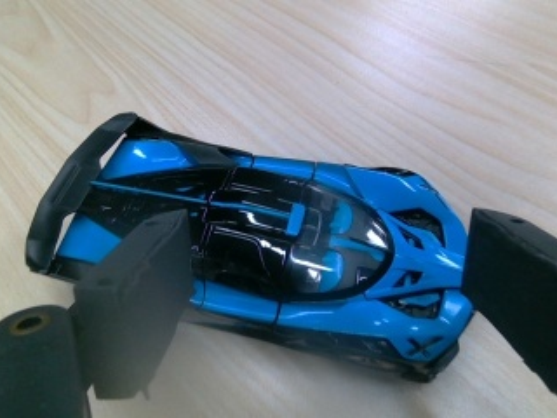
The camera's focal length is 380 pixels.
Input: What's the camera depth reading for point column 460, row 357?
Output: 12.4 cm.
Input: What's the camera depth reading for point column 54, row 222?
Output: 13.4 cm.
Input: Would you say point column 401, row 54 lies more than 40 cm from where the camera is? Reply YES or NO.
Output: NO.
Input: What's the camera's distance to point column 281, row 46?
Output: 21.8 cm.
